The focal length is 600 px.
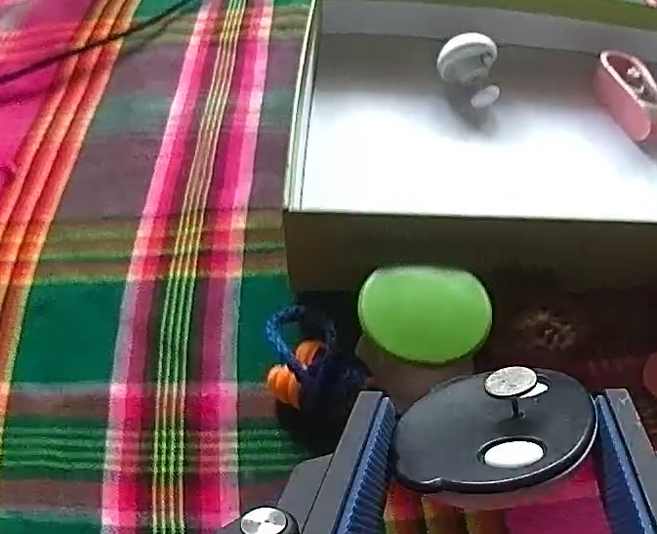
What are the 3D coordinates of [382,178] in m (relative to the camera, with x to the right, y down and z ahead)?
(0.019, -0.031, 0.212)

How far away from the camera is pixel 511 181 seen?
0.21 metres

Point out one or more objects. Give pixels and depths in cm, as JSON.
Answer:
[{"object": "black disc", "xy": [493, 445], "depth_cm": 10.6}, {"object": "plaid tabletop", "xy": [5, 195], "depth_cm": 21.4}, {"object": "grey knob", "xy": [469, 68], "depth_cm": 23.3}, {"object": "pink case", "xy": [636, 93], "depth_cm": 22.8}]

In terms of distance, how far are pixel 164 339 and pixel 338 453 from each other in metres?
0.09

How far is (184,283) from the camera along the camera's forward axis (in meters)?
0.19

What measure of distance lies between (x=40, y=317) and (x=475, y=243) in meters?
0.14

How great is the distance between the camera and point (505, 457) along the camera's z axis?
102 millimetres

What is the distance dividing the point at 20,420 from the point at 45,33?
0.21 meters

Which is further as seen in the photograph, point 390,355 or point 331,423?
point 331,423

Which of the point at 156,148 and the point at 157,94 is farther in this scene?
the point at 157,94

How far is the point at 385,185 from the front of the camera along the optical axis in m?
0.21

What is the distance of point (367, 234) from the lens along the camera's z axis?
0.533 ft

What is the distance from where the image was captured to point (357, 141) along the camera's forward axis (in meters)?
0.22

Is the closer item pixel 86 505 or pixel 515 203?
pixel 86 505

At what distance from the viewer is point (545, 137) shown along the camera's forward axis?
227 millimetres

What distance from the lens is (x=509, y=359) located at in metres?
0.15

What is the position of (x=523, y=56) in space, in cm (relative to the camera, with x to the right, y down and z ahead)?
(8.9, -10.1, 26.1)

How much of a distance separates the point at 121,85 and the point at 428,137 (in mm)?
140
